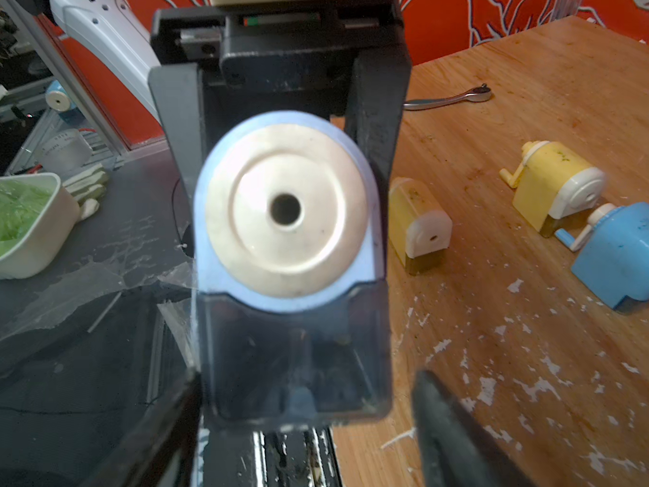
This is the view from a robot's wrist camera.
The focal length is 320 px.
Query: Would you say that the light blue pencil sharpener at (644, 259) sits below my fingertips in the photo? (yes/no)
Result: No.
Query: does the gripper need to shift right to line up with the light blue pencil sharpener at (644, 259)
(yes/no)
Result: yes
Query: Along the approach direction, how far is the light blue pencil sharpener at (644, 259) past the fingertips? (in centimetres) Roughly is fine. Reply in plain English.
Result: Looking down the gripper's axis, the fingertips are behind the light blue pencil sharpener at (644, 259) by 17 centimetres.
